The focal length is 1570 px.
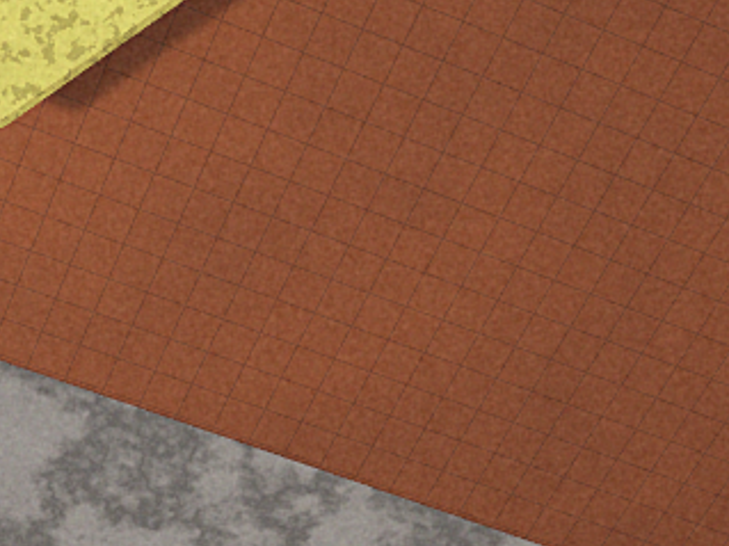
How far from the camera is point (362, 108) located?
344 mm

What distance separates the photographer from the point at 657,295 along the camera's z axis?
374 millimetres

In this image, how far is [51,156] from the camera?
0.341 meters

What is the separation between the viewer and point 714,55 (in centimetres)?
34.8

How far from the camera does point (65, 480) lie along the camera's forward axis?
1289mm

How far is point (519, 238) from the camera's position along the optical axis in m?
0.363
